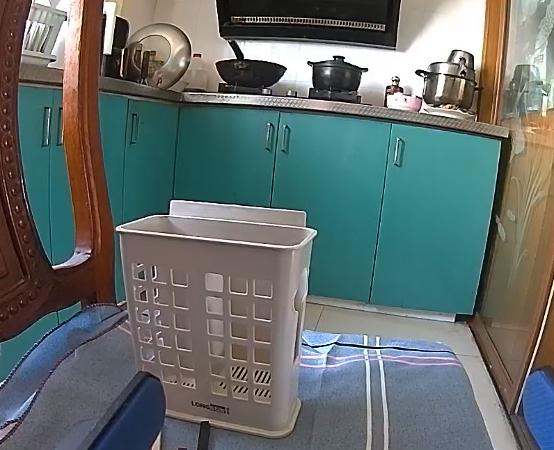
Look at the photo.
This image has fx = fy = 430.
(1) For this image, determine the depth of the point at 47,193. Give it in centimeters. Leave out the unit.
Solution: 98.9
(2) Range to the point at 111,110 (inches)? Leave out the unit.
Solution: 47.6
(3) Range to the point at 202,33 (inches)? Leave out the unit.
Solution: 80.2
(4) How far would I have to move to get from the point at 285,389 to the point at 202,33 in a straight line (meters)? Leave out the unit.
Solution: 2.103
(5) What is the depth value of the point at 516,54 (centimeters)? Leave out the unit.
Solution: 134.5
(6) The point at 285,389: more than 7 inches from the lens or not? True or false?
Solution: True
